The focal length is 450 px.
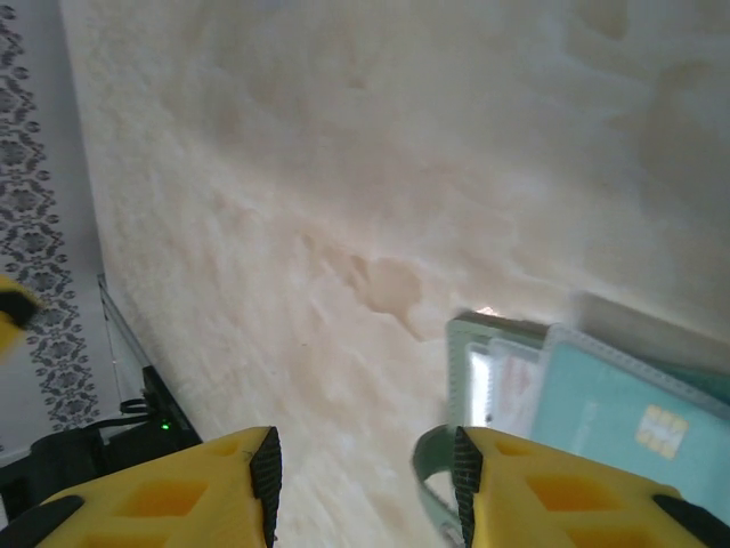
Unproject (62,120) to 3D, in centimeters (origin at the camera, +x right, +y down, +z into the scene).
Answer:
(-37.2, -19.5, 54.5)

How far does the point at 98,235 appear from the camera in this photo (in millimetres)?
632

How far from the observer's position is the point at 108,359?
0.730 metres

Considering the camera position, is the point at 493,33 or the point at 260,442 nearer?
the point at 260,442

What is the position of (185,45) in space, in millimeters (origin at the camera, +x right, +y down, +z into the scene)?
(-106, -138, 263)

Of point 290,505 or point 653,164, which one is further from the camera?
point 290,505

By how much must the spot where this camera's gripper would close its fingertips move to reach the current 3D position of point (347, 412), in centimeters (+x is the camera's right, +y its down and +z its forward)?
(-0.9, 3.1, 12.8)

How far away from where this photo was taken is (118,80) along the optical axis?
37.6 centimetres

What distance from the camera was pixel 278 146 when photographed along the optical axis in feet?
0.696

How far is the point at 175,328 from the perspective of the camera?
418 millimetres

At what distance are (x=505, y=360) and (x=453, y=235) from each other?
42 mm

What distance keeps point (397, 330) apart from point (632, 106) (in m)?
0.109

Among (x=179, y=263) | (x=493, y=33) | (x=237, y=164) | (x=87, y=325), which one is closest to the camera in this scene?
(x=493, y=33)

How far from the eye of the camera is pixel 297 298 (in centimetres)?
23.3

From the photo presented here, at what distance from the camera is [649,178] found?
3.95 inches

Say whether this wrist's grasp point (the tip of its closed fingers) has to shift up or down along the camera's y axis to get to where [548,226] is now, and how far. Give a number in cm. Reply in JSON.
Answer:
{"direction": "up", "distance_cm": 4.9}

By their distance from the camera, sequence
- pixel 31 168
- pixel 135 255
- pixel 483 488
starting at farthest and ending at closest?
pixel 31 168 → pixel 135 255 → pixel 483 488

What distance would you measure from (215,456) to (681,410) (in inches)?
3.90

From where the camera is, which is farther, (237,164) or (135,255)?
(135,255)

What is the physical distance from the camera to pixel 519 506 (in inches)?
2.38

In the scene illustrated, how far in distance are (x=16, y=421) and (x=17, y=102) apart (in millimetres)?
471

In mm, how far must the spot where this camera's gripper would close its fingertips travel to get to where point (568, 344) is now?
62

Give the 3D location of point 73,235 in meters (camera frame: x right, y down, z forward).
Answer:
(-0.401, -0.059, 0.612)

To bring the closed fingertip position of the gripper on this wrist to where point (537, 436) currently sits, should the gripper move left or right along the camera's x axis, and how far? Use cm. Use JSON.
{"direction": "right", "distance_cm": 4.8}

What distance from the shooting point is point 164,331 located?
0.449 m

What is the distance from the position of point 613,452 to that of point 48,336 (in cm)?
75.8

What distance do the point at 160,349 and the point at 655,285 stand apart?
48.3 cm
